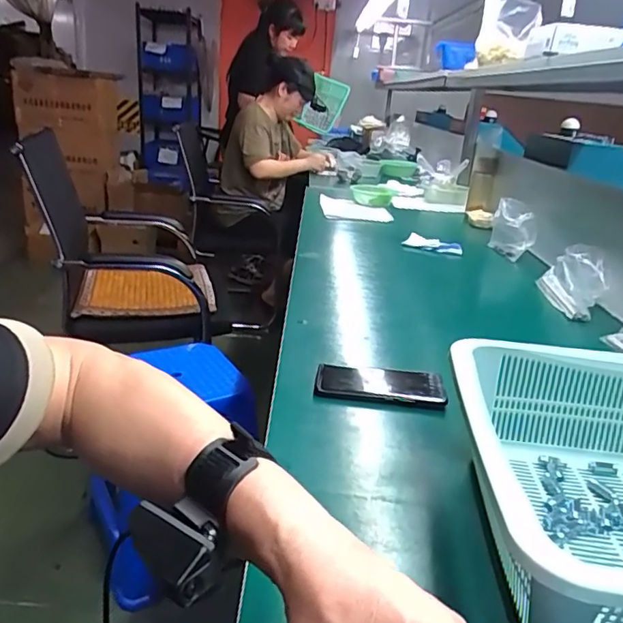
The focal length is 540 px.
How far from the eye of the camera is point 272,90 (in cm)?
238.7

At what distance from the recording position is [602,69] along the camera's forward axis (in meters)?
0.86

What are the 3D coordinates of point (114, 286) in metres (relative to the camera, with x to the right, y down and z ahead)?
(-0.681, -0.086, 1.873)

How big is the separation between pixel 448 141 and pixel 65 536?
80.99 inches

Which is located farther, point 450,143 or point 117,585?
point 450,143

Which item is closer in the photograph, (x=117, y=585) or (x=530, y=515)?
(x=530, y=515)

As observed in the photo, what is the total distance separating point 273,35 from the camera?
8.503 ft

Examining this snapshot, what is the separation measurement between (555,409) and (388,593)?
0.38m

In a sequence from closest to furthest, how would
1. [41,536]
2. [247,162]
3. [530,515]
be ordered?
[530,515]
[41,536]
[247,162]

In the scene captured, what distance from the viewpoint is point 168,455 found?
34.1 centimetres

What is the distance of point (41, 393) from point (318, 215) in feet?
4.46

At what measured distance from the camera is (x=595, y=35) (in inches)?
41.10

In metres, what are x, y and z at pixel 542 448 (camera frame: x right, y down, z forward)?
(0.249, 0.147, 0.582)

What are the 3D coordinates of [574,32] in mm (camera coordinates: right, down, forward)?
(517, -548, 1062)

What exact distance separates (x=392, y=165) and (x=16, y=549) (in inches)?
82.02

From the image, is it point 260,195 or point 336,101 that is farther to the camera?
point 336,101

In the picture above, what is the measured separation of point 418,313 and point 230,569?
802 millimetres

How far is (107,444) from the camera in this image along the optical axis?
363 mm

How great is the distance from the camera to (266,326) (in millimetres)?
2633

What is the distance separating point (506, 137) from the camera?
6.302ft

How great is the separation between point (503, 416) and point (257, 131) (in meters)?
2.09

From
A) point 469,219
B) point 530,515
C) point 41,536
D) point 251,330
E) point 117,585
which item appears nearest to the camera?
point 530,515

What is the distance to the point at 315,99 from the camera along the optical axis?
243.5 centimetres
